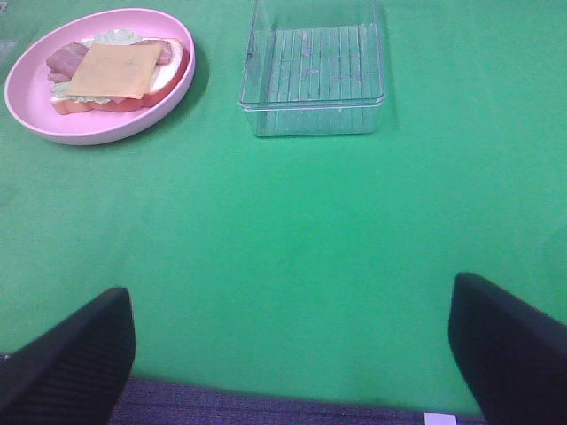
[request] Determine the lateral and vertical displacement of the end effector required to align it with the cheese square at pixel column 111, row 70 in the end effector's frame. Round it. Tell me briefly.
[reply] Approximately 18 cm left and 3 cm up.
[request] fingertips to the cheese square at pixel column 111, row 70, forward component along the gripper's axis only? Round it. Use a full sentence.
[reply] The cheese square at pixel column 111, row 70 is 40 cm ahead.
